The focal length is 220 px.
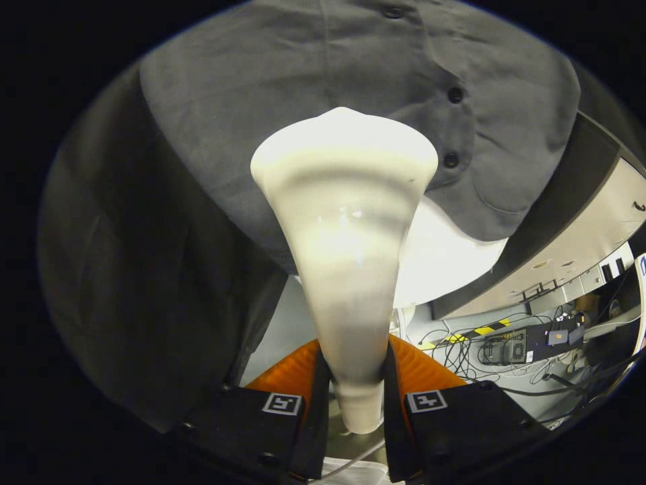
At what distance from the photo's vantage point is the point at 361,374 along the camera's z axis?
9.7cm

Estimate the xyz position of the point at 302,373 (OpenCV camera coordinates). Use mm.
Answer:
(-14, 77, 92)

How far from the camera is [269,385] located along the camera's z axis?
0.078 meters

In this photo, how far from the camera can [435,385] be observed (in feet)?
0.215

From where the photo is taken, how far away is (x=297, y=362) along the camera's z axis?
4.07 inches

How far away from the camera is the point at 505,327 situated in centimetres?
84.0

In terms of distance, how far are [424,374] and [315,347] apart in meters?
0.069

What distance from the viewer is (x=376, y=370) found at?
0.098 metres

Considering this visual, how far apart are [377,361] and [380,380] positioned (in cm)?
1.8

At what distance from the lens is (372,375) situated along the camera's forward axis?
0.318 ft

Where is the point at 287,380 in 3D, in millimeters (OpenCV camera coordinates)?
(-21, 77, 84)

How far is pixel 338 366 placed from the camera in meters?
0.100

